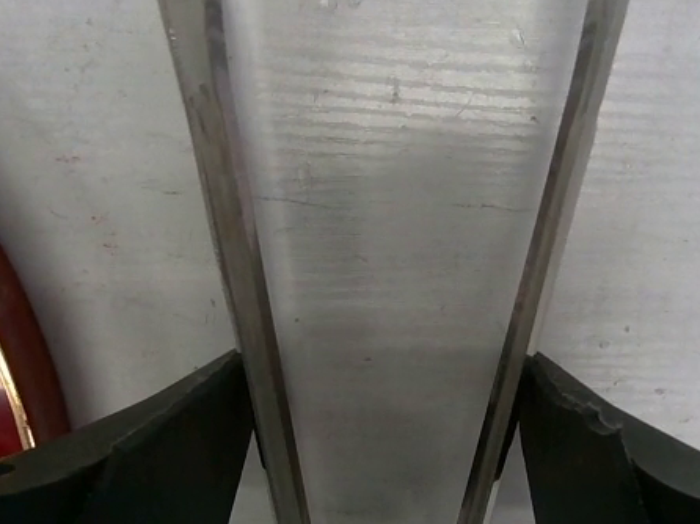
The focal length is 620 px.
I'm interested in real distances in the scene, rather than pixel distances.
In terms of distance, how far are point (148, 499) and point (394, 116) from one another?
0.307 feet

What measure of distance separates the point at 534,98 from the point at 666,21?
0.108 feet

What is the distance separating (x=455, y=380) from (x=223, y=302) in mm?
60

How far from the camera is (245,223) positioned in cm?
14.9

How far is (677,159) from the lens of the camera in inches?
5.30

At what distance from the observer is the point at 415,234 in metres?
0.14

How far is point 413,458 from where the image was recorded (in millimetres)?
153

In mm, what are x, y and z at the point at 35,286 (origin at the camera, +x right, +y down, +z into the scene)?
(-77, 6, 158)

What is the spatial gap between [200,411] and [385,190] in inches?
2.53

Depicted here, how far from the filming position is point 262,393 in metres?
0.15

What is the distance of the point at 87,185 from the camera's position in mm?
153

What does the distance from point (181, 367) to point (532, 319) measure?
8.8 centimetres

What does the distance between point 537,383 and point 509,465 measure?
1.46 inches

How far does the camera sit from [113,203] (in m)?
0.15

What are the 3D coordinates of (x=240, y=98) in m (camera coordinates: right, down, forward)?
(-0.024, -0.037, 0.145)

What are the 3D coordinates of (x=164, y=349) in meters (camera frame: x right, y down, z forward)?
(-0.046, 0.022, 0.156)

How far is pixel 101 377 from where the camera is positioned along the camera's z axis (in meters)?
0.16

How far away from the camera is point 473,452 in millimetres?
150
